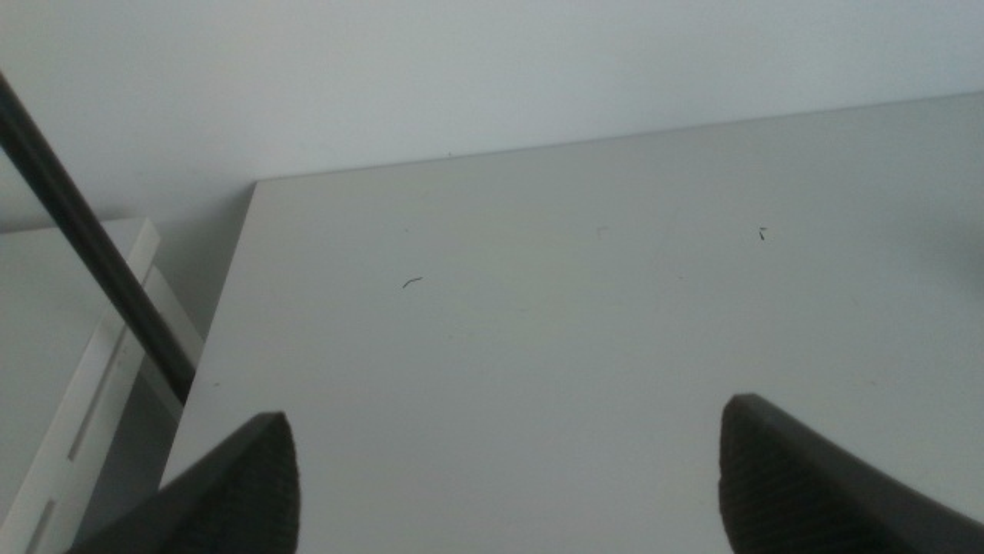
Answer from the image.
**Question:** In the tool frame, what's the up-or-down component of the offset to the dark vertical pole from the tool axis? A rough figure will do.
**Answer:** up: 1 centimeter

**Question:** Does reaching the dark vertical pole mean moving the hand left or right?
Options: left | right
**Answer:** left

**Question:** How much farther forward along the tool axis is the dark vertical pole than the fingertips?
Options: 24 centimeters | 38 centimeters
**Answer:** 24 centimeters

